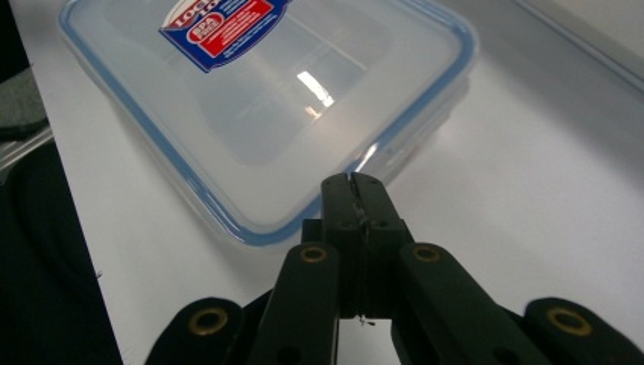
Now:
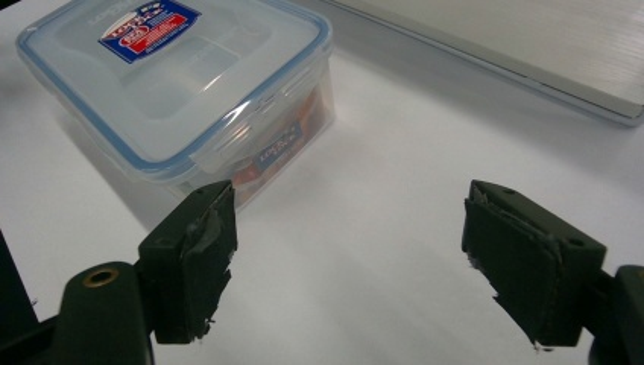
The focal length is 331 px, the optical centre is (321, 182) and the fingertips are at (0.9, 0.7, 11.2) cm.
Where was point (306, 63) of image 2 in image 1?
[444, 97]
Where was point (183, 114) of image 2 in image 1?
[289, 158]
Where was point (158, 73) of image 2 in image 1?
[246, 91]
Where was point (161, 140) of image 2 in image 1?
[263, 197]
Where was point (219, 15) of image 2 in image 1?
[318, 4]
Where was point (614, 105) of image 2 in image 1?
out of view
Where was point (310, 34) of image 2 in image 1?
[448, 48]
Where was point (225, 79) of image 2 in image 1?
[342, 107]
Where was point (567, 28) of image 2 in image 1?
out of view
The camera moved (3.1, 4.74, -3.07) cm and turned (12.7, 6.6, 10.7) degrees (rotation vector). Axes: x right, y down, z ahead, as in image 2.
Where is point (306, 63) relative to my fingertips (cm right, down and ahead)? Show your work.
Same point in image 1: (444, 97)
Lens distortion: small
Without the rotation = (444, 97) rotated by (-12.7, -6.6, -10.7) degrees = (389, 157)
Disparity in y = 157 - 63 = 94 px
Pixels from centre = 157 - 182 = -25 px
Depth = (focal length × move down - pixels from centre × move ahead) / disparity = (331 × 4.74 - (-25) × (-3.07)) / 94 = (1568.94 - 76.75) / 94 = 1492.19 / 94 = 15.9 cm
Right of the camera = (x - centre x) × depth / focal length = (306 - 321) × 15.9 / 331 = -0.7 cm
Down from the camera = (y - centre y) × depth / focal length = (63 - 182) × 15.9 / 331 = -5.7 cm
Offset = (right, down, depth) - fingertips = (-0.7, -5.7, 15.9) - (0.9, 0.7, 11.2) = (-1.6, -6.4, 4.7) cm
Between the fingers? no
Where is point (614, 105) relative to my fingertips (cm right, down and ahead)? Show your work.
Same point in image 1: out of view, so can't triangulate
Depth by eye ≈ 18.8 cm
Right of the camera ≈ 16.8 cm
Down from the camera ≈ -4.4 cm
Offset = (right, down, depth) - fingertips = (16.8, -4.4, 18.8) - (0.9, 0.7, 11.2) = (15.9, -5.1, 7.6) cm
Between the fingers? no
